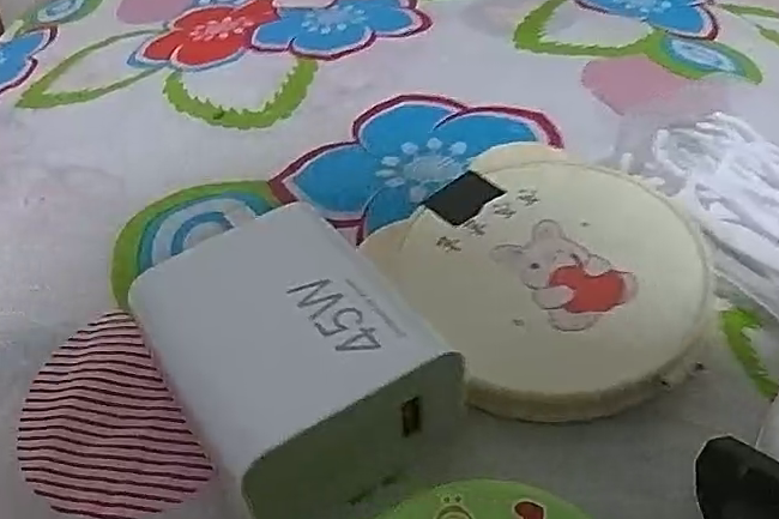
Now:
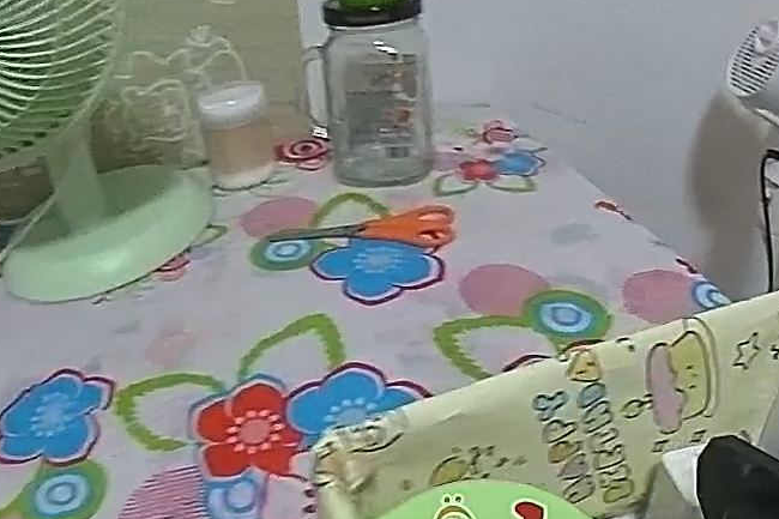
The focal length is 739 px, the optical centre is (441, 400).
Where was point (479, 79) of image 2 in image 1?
out of view
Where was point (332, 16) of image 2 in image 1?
out of view
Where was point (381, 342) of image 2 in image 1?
out of view
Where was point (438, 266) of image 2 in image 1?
out of view
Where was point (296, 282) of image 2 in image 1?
out of view
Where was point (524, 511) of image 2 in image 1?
moved
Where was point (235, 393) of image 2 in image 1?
out of view
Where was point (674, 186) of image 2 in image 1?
out of view
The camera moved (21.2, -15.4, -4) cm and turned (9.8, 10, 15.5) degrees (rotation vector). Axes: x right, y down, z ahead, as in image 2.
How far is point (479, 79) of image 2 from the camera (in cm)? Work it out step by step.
In image 1: out of view, so can't triangulate
Depth by eye ≈ 66.7 cm
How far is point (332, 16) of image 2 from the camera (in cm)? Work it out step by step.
In image 1: out of view, so can't triangulate
Depth by eye ≈ 46.3 cm
